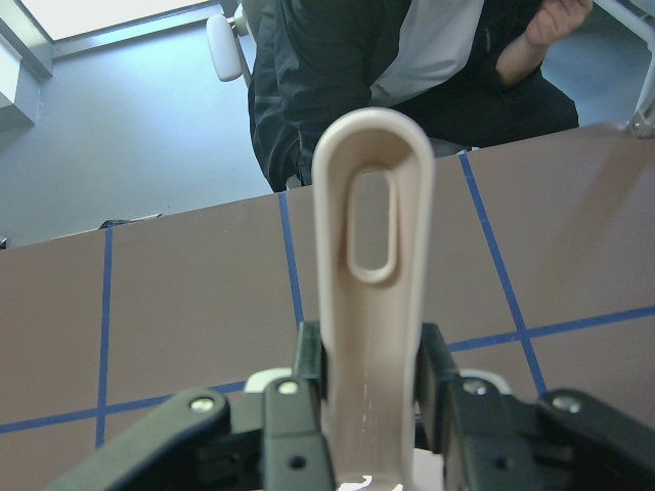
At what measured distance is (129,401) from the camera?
1.730 ft

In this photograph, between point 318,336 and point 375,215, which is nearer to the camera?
point 318,336

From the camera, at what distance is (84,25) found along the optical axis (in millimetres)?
1864

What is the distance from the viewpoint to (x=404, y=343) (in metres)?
0.141

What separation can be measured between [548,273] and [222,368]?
1.234 feet

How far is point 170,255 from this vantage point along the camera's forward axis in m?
0.603

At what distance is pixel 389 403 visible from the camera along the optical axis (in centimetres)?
15.0

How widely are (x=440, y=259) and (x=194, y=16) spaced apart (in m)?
1.759

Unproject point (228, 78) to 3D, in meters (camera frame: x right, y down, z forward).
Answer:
(-0.224, -0.361, 1.027)

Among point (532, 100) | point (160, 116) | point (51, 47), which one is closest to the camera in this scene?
point (532, 100)

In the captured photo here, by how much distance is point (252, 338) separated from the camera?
53.9 cm

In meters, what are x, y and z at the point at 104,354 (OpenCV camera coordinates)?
(-0.267, 0.130, 0.557)

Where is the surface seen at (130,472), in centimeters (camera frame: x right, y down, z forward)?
(-3.5, 3.9, 8.1)

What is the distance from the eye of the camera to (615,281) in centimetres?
50.8

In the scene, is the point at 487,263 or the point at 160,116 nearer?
the point at 487,263

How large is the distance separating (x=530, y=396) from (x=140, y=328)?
0.438m

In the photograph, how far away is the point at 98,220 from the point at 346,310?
156.3 cm

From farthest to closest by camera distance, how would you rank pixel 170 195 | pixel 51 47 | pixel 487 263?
pixel 51 47
pixel 170 195
pixel 487 263

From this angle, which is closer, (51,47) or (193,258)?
(193,258)

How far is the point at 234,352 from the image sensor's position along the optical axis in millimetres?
535

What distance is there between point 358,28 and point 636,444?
2.530 feet

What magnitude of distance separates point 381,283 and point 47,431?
54.2 cm

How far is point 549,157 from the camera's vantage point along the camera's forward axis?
590 mm
